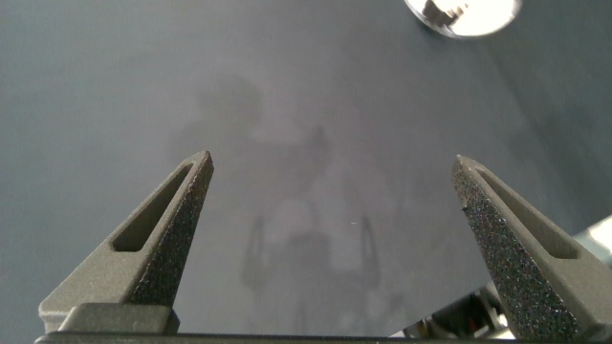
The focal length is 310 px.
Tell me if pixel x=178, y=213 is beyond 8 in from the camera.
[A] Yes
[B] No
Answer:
B
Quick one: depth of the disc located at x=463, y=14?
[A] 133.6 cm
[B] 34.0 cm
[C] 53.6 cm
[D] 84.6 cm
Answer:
B
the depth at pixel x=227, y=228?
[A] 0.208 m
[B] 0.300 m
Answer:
B
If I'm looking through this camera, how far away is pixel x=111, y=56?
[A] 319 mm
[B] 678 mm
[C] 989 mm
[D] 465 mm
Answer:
A
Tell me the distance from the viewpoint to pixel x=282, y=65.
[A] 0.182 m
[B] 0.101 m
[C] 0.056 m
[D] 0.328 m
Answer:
D
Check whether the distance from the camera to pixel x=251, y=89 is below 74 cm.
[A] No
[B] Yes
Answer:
B
